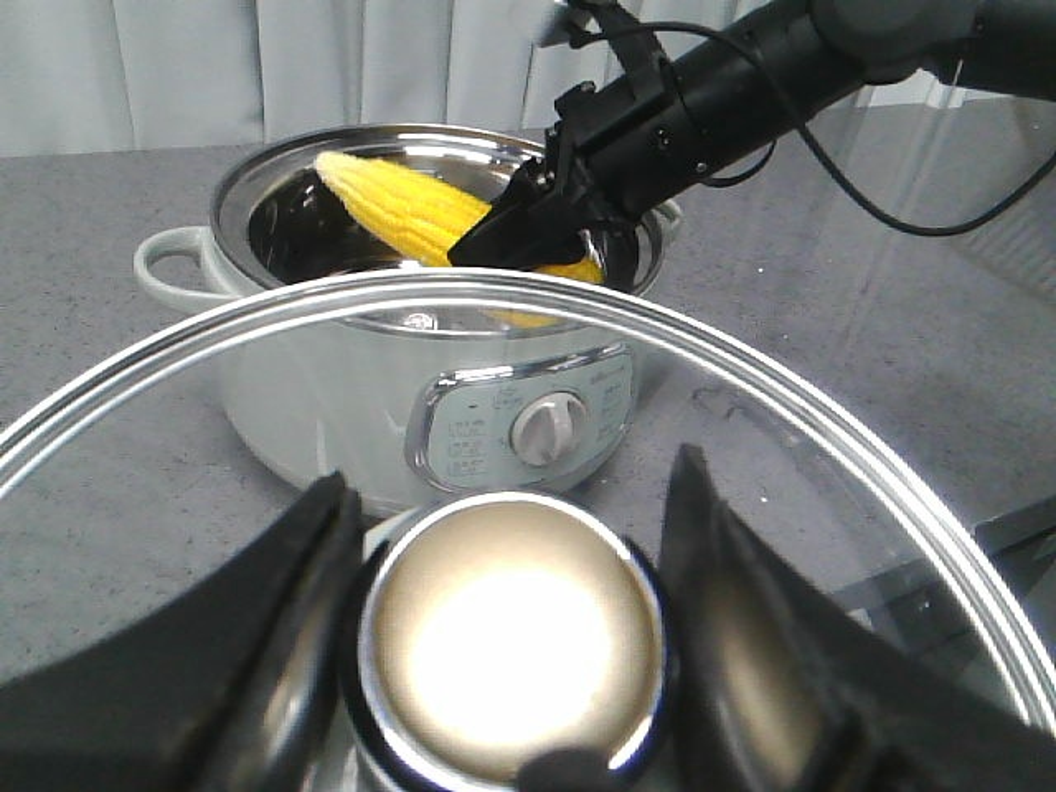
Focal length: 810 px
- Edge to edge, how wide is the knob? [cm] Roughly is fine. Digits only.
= 4
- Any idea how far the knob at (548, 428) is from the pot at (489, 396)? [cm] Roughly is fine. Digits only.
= 3
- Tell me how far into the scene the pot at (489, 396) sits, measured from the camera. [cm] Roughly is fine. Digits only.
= 36
